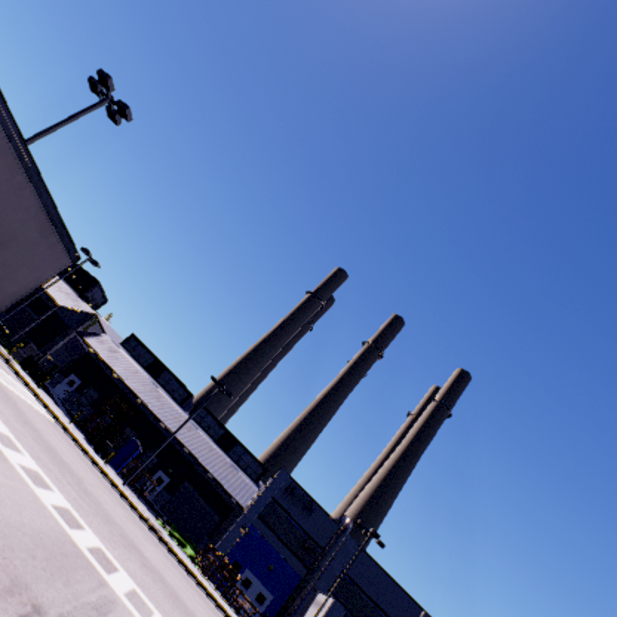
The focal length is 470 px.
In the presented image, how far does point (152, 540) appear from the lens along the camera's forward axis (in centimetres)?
2668

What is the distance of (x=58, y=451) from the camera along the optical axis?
21.2 m

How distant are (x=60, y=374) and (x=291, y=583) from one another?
1242 inches

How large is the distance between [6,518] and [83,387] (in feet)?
156

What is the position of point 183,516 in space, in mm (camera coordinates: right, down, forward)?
(-12604, 20129, 48912)

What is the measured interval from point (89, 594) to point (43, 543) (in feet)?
4.24

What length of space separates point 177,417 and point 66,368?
14007 mm

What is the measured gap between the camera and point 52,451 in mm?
19614

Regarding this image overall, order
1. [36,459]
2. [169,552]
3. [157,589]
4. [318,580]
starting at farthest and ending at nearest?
[318,580] > [169,552] > [157,589] > [36,459]

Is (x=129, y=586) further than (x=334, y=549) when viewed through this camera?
No

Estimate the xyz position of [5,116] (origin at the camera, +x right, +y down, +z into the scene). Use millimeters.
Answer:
(-4727, -3004, 6869)

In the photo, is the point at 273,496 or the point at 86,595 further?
the point at 273,496

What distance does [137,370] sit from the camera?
52.4m

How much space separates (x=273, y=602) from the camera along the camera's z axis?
40.9m

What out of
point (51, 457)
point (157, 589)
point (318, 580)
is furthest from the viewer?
point (318, 580)

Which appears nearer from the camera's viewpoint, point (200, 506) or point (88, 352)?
point (200, 506)

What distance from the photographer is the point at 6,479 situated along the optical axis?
10.3 metres

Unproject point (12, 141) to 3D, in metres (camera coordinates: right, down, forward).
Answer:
(-4.85, -2.75, 7.27)

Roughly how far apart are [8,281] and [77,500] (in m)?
9.62

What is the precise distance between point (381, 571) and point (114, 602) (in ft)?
124

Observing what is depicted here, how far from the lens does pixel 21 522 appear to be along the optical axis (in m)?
9.02

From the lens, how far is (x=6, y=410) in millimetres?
17446

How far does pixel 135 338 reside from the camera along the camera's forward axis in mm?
57852
